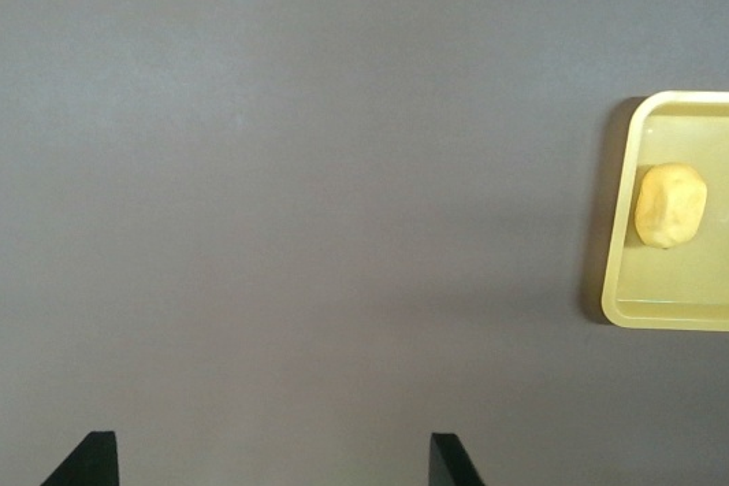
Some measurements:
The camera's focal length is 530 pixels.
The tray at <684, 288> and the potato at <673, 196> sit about 12.9 cm from each other.
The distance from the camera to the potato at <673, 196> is 54.7 cm.
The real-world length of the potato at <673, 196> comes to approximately 9.0 cm.
